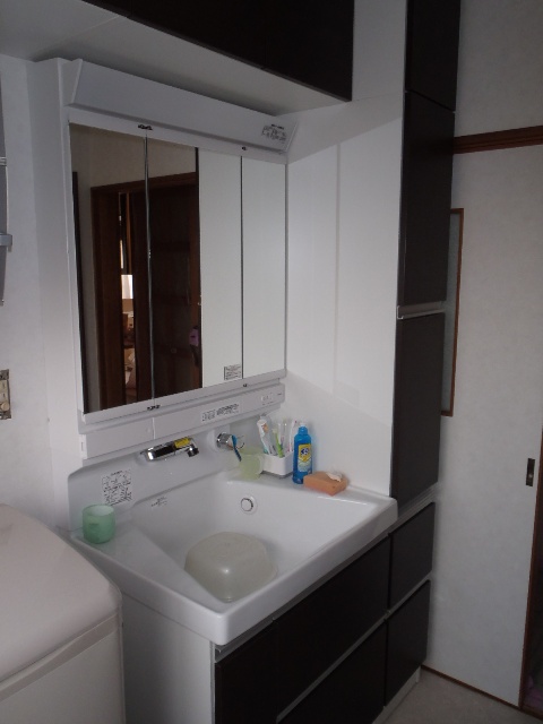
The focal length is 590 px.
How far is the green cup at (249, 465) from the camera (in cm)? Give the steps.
Endpoints: (250, 447), (250, 479)
True span ≈ 10.5 cm
Apparent span = 479 − 447 = 32 px
Distance from the camera = focal length × true span / apparent span = 590 × 10.5 / 32 = 193.6 cm
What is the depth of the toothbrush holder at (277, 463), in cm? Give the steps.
Endpoints: (261, 465), (292, 465)
True span ≈ 10.4 cm
Apparent span = 292 − 261 = 31 px
Distance from the camera = focal length × true span / apparent span = 590 × 10.4 / 31 = 197.9 cm
